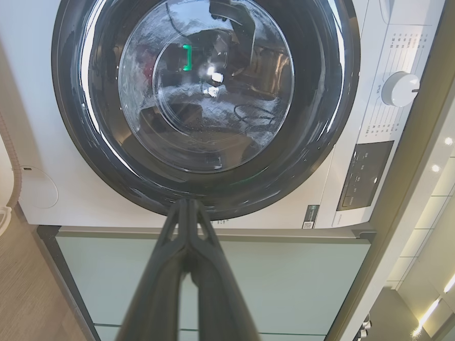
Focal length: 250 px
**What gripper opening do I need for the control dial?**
A gripper closing on the control dial needs an opening of about 58 mm.

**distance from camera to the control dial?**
The range from the camera to the control dial is 406 mm.

